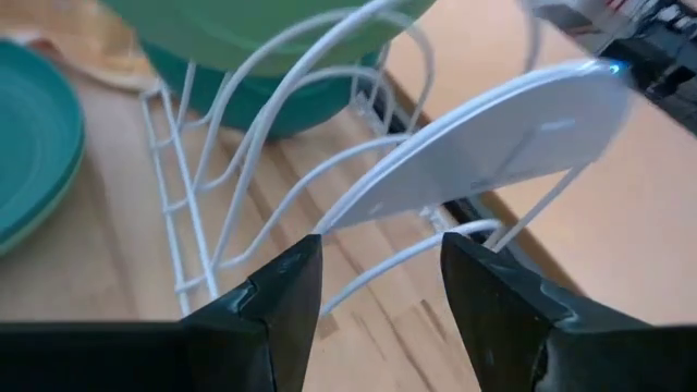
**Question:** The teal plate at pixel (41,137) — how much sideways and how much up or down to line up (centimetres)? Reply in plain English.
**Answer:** That's 24.9 cm to the left and 0.1 cm up.

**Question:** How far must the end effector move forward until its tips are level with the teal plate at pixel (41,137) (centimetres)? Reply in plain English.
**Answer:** Estimated 17.6 cm.

